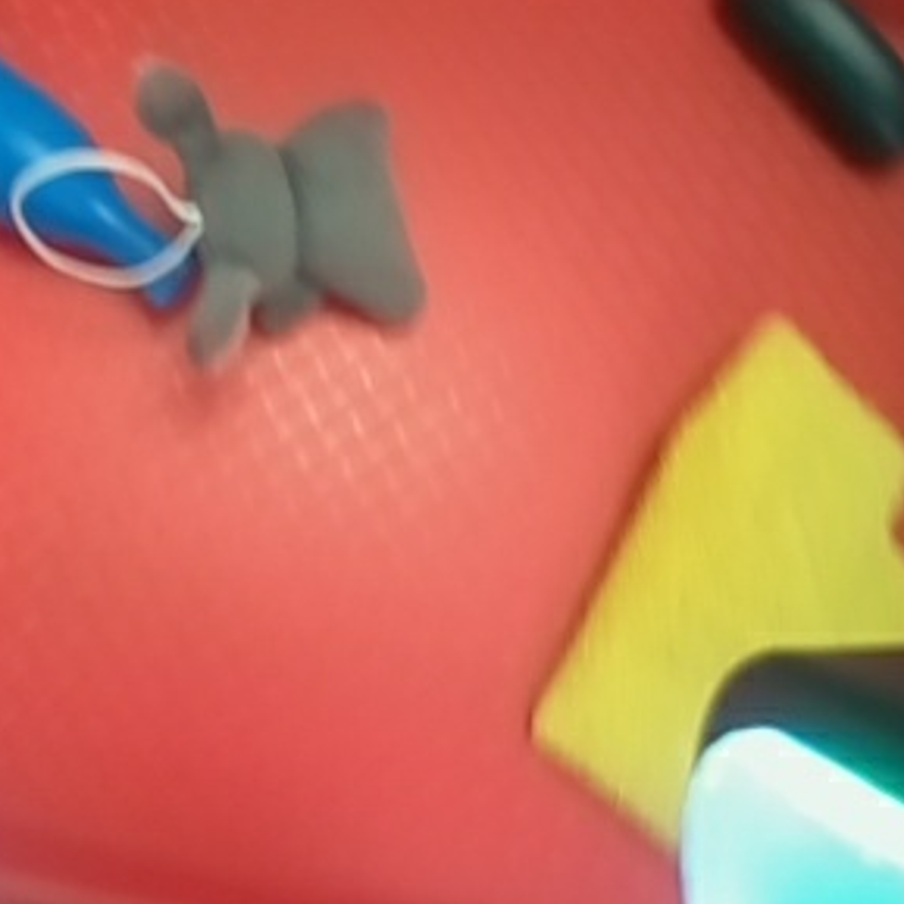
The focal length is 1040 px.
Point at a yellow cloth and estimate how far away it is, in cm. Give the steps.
Pixel: (758, 548)
Endpoints: (573, 768), (898, 443)
Span in the image = √((898 − 573)² + (768 − 443)²) = 460 px
True span ≈ 11.5 cm
Depth = focal length × true span ÷ span in the image = 1040 × 11.5 ÷ 460 = 26.0 cm
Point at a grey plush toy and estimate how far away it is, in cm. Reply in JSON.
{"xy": [304, 226], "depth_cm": 23.9}
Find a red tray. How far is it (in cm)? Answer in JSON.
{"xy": [195, 652], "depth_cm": 25.1}
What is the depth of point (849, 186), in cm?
28.4
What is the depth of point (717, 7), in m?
0.29
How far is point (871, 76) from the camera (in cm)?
27.1
